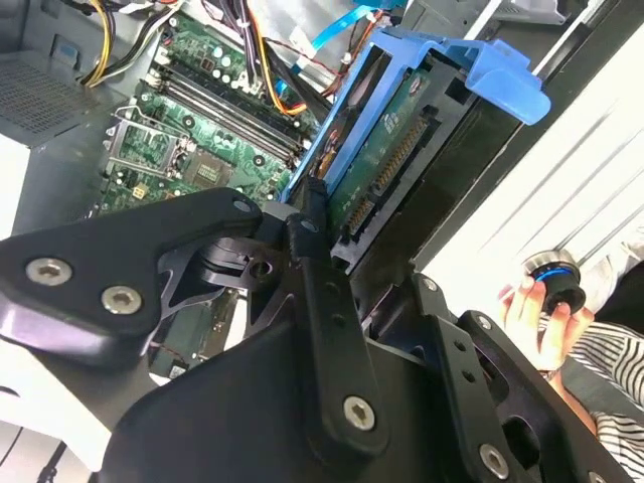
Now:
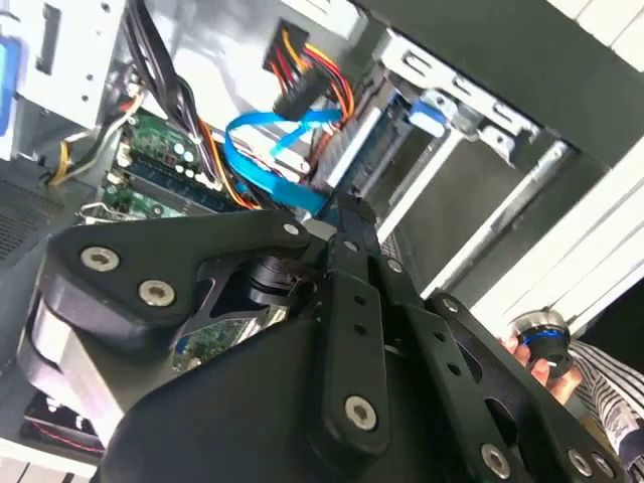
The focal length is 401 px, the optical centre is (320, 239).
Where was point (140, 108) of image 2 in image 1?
[181, 10]
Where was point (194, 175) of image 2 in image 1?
[230, 81]
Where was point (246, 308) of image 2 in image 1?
on the gripper
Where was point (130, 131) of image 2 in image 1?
[170, 32]
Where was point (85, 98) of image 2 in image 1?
out of view
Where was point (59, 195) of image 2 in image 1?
[95, 95]
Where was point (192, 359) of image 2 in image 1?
hidden
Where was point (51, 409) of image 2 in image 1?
hidden
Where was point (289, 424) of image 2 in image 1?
on the gripper
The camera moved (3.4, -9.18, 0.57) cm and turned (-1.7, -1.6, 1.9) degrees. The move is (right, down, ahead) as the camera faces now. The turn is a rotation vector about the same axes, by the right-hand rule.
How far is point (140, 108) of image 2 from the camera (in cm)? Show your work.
Same point in image 1: (181, 10)
Lens distortion: small
Corrected for the turn = (181, 10) rotated by (1.7, 1.6, -1.9) degrees = (183, 1)
Disparity in y = 1 - 108 = -107 px
Pixels from centre = 1 - 239 = -238 px
Depth = (focal length * move down - pixels from centre * move ahead) / disparity = (401 * (-9.18) - (-238) * 0.57) / (-107) = (-3681.18 - (-135.66)) / (-107) = -3545.52 / (-107) = 33.1 cm
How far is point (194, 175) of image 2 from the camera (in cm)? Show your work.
Same point in image 1: (230, 81)
Lens distortion: small
Corrected for the turn = (230, 81) rotated by (1.7, 1.6, -1.9) degrees = (235, 71)
Disparity in y = 71 - 175 = -104 px
Pixels from centre = 71 - 239 = -168 px
Depth = (focal length * move down - pixels from centre * move ahead) / disparity = (401 * (-9.18) - (-168) * 0.57) / (-104) = (-3681.18 - (-95.76)) / (-104) = -3585.42 / (-104) = 34.5 cm
